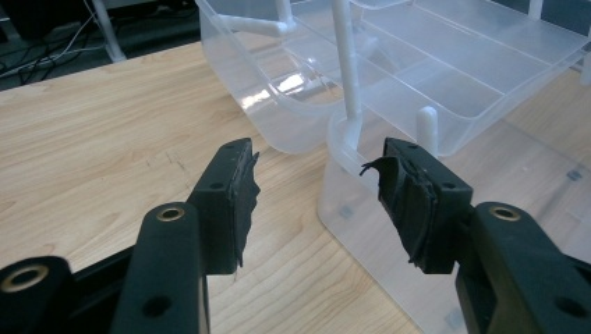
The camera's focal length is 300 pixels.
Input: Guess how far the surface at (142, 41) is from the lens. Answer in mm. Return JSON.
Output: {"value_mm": 1712}
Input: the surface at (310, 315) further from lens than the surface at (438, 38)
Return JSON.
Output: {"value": false}
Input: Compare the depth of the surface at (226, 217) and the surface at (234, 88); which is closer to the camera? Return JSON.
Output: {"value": "surface at (226, 217)"}
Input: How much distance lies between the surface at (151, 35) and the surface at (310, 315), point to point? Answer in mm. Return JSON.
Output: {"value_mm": 1965}
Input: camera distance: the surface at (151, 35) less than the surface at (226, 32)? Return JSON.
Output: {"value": false}
